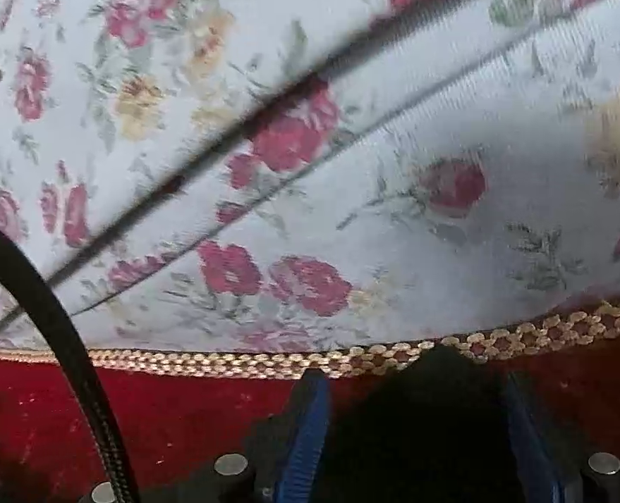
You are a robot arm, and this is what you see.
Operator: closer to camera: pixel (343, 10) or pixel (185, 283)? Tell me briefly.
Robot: Of pixel (343, 10) and pixel (185, 283), nearest the camera position is pixel (343, 10).
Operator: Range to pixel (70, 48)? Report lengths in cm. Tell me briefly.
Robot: Measured from the camera, pixel (70, 48) is 12.2 cm away.
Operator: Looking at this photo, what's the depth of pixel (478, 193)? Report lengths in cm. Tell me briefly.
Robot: Measured from the camera, pixel (478, 193) is 9.4 cm away.
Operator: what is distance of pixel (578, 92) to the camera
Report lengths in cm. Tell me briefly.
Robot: The camera sees pixel (578, 92) at a depth of 7.3 cm.
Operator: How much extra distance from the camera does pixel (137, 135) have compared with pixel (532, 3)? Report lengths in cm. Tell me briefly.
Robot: Pixel (137, 135) is farther from the camera than pixel (532, 3) by 5.0 cm.
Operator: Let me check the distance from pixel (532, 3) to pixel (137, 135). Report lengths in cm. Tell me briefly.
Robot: Straight-line distance, pixel (532, 3) to pixel (137, 135): 10.6 cm.
